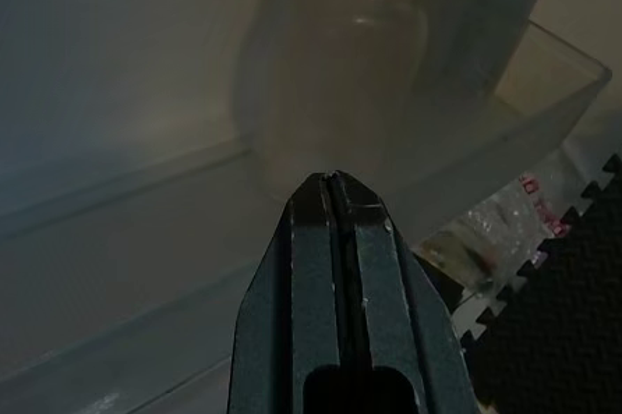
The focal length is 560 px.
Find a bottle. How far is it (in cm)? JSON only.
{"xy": [354, 38], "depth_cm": 20.2}
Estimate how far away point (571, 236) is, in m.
0.87
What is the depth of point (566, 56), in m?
0.34
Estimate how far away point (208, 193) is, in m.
0.25
